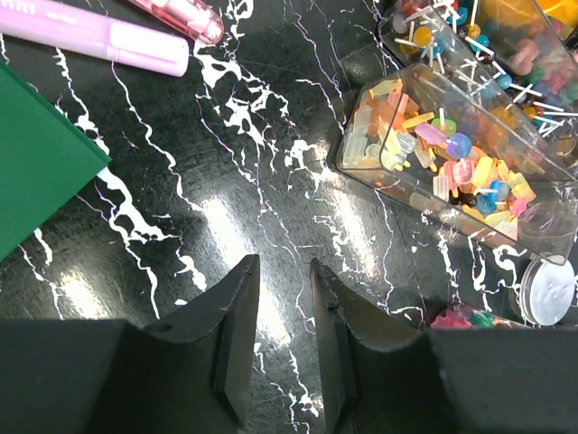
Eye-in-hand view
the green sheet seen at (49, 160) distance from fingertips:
0.159 metres
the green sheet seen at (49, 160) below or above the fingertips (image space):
above
